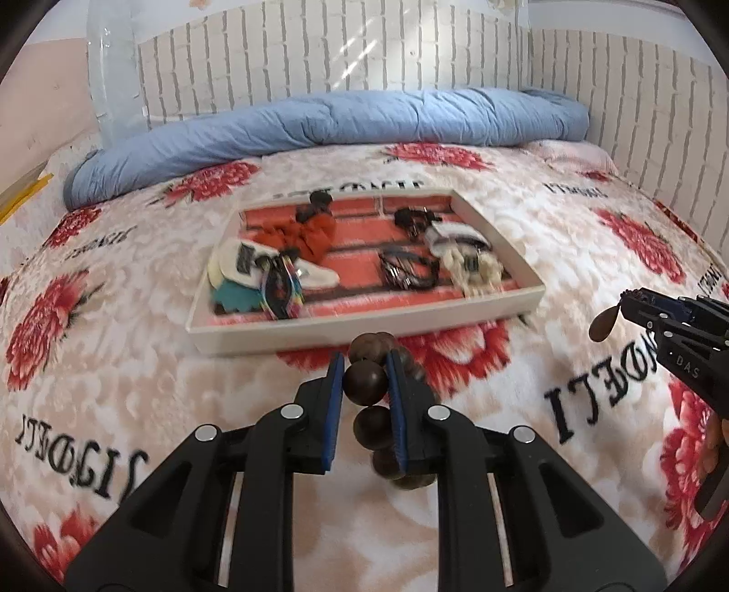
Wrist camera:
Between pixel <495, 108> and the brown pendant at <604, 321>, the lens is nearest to the brown pendant at <604, 321>.
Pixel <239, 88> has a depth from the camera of 85.3 cm.
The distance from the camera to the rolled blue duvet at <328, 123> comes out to 68.3 cm.
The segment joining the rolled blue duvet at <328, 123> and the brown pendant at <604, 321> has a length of 77.1 cm.
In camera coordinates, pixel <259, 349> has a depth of 21.9 cm.
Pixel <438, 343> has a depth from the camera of 23.3 cm.
